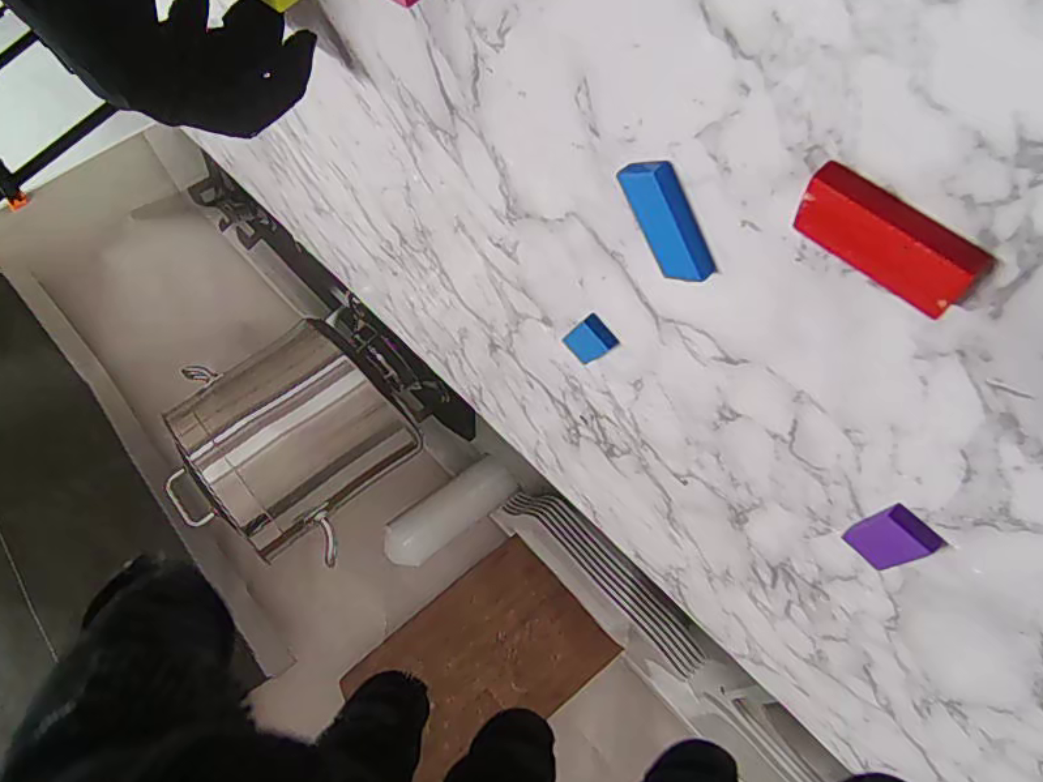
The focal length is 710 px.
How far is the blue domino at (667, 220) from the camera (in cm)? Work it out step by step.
Real span: about 4.5 cm
Edge pixels: (640, 162), (695, 281)
Span in the image = sqrt((695 - 640)^2 + (281 - 162)^2) = 131 px
Distance from the camera = focal length * real span / span in the image = 710 * 4.5 / 131 = 24.4 cm
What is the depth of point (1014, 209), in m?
0.145
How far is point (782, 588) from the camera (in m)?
0.417
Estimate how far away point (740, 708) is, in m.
0.653
